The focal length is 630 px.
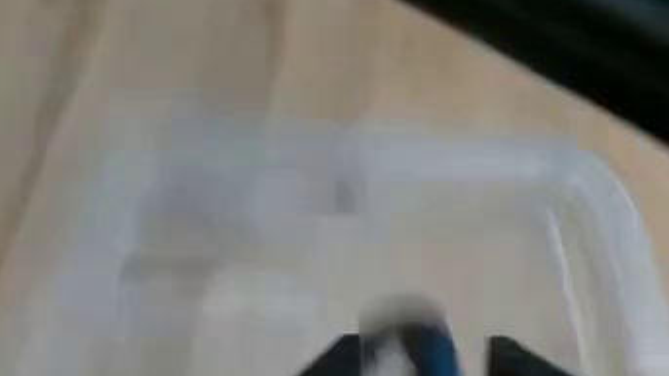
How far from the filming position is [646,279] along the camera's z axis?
215mm

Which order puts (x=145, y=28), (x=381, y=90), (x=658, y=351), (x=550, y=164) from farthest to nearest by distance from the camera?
(x=145, y=28) > (x=381, y=90) > (x=550, y=164) > (x=658, y=351)

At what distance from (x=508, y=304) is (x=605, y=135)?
0.289ft

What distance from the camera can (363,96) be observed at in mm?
273

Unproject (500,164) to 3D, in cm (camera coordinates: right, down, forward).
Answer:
(6.6, -0.9, 24.8)

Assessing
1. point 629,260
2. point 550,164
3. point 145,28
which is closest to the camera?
point 629,260

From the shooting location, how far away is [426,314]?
0.701 ft

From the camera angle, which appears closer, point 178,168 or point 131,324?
point 131,324

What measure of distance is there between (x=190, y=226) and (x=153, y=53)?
9.6 cm

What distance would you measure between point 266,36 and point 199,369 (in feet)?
0.52

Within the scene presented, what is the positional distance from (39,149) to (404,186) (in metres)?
0.15

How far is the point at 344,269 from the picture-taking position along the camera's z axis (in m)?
0.23

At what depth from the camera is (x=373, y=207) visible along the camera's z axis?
9.47 inches

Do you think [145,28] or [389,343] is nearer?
[389,343]

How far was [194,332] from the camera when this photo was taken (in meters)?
0.22

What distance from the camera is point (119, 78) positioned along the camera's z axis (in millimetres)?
288

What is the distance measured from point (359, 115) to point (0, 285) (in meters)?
0.15

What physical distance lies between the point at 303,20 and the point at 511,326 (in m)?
0.17

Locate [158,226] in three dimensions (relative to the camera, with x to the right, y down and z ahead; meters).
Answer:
(-0.066, 0.015, 0.242)

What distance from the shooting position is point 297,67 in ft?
0.93

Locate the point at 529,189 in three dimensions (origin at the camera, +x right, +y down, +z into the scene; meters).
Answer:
(0.075, 0.001, 0.240)

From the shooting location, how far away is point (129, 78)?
0.943 ft

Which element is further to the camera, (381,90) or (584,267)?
(381,90)
